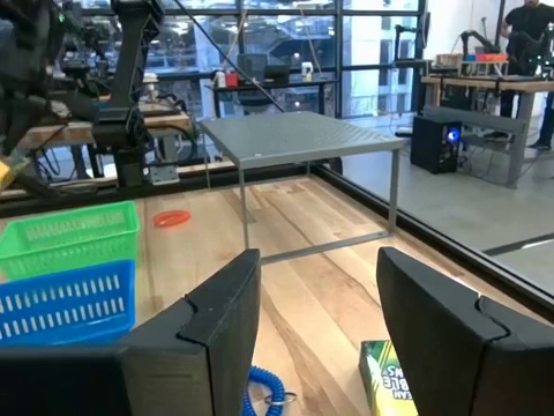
(1) what is distance of the point at (367, 281) to the camera
A. 7 centimetres
B. 23 centimetres
C. 12 centimetres
D. 42 centimetres
Solution: D
(2) closer one? the point at (492, 251) / the point at (479, 376)
A. the point at (479, 376)
B. the point at (492, 251)
Solution: A
(3) Estimate the camera's range to the point at (252, 338).
A. 9 centimetres
B. 17 centimetres
C. 30 centimetres
Solution: A
(4) I'd like the distance from the camera to the point at (428, 188).
A. 312 centimetres
B. 104 centimetres
C. 180 centimetres
D. 60 centimetres
Solution: A
(5) In this image, is the point at (412, 75) over 200 centimetres away from the camera?
A. Yes
B. No
Solution: A
(6) Find the depth of the point at (91, 261).
A. 45 centimetres
B. 64 centimetres
Solution: A
(7) What is the direct line distance between the point at (412, 75) and the point at (252, 338)?
A. 496 centimetres
B. 248 centimetres
Solution: A
(8) need distance the point at (91, 261) to the point at (479, 376)
A. 46 centimetres
B. 23 centimetres
Solution: A
